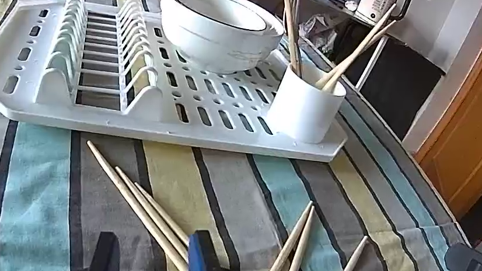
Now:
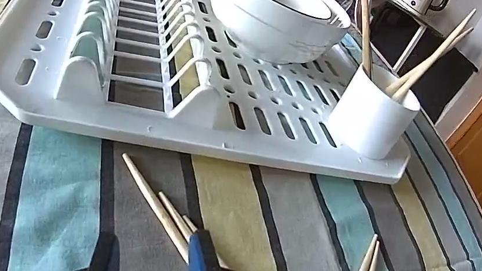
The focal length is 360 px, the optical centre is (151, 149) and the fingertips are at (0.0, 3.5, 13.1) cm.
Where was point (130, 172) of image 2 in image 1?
[94, 154]
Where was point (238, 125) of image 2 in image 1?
[182, 119]
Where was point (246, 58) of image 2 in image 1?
[194, 70]
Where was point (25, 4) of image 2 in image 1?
[8, 34]
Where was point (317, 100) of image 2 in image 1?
[257, 100]
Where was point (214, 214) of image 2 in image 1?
[161, 183]
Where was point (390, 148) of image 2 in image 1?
[325, 133]
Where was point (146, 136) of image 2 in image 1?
[105, 126]
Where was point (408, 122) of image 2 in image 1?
[337, 109]
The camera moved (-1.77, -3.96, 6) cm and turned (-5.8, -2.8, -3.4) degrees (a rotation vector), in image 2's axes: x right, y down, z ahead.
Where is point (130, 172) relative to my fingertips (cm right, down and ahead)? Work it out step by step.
In image 1: (94, 154)
Lens distortion: small
Corrected for the turn = (94, 154) rotated by (5.8, 2.8, 3.4) degrees = (113, 115)
Shift in y = 115 - 172 = -57 px
Pixels from centre = 115 - 149 = -34 px
Depth = (focal length * move down - pixels from centre * move ahead) / shift = (360 * (-3.96) - (-34) * 6) / (-57) = (-1425.6 - (-204)) / (-57) = -1221.6 / (-57) = 21.4 cm
Right of the camera = (x - centre x) * depth / focal length = (130 - 151) * 21.4 / 360 = -1.2 cm
Down from the camera = (y - centre y) * depth / focal length = (172 - 149) * 21.4 / 360 = 1.4 cm
Offset = (right, down, depth) - fingertips = (-1.2, 1.4, 21.4) - (0.0, 3.5, 13.1) = (-1.2, -2.1, 8.3) cm
Is that point where the fingertips would close? no
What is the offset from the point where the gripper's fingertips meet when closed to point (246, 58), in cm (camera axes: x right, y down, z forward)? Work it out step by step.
In image 1: (194, 70)
Lens distortion: too large to triangulate
Estimated depth ~ 34.4 cm
Right of the camera ~ 9.5 cm
Down from the camera ~ -9.1 cm
Offset = (right, down, depth) - fingertips = (9.5, -9.1, 34.4) - (0.0, 3.5, 13.1) = (9.5, -12.6, 21.3) cm
Is that point where the fingertips would close? no
